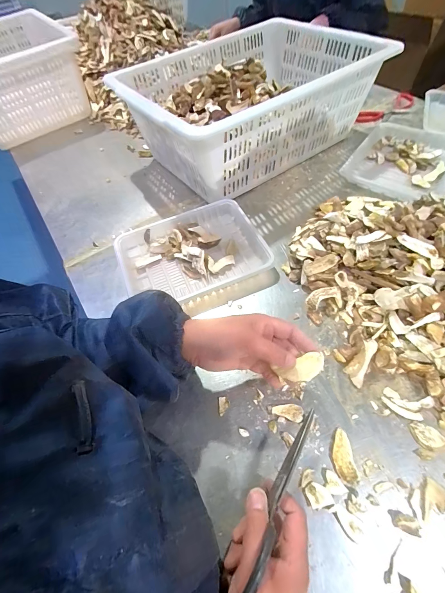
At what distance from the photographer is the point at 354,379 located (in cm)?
39.2

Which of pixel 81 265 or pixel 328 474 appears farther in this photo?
pixel 81 265

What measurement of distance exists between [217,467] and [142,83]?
1.02 m

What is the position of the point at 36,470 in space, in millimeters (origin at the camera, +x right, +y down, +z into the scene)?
(-113, 106, 171)

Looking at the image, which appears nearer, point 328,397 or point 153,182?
point 328,397

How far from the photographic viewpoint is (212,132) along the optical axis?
17.69 inches

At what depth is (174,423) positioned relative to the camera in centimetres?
38.2

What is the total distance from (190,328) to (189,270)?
20.8 cm

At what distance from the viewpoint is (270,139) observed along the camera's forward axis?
570 mm

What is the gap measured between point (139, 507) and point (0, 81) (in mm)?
1031

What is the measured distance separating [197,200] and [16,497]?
0.60m

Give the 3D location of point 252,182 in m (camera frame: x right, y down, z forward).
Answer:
(0.068, -0.257, 0.636)

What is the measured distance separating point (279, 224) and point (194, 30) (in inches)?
59.50

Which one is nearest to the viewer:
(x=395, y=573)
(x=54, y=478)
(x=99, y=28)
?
(x=54, y=478)

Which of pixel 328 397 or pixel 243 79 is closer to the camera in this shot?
pixel 328 397

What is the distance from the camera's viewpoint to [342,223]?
1.611ft

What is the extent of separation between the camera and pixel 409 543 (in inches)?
11.68

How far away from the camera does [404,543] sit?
0.975ft

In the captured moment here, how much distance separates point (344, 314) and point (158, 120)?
1.494 ft

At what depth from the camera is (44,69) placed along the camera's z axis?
76.8 centimetres

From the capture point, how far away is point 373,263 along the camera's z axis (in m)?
0.44

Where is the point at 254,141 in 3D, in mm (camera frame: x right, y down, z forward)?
(62, -301, 546)

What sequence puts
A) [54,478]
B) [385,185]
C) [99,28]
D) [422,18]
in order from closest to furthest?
1. [54,478]
2. [385,185]
3. [99,28]
4. [422,18]
